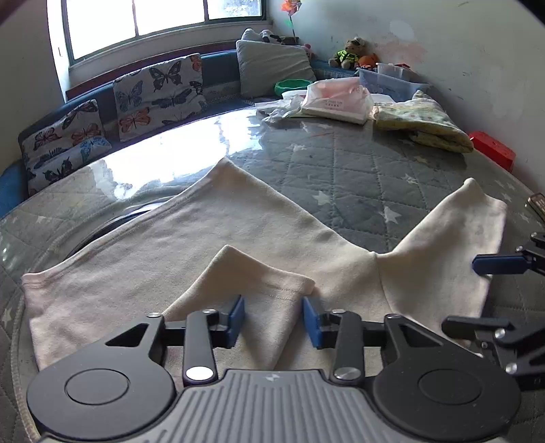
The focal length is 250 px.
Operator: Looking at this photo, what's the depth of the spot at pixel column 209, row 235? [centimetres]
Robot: approximately 22.0 centimetres
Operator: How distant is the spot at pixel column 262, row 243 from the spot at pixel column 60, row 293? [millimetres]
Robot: approximately 204 millimetres
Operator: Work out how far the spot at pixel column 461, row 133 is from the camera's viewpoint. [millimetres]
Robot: approximately 318 millimetres
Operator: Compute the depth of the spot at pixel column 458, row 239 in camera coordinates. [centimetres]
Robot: approximately 20.1 centimetres
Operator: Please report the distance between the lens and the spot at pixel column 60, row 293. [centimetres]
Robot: approximately 17.3 centimetres
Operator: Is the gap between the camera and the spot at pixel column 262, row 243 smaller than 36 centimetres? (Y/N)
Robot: Y
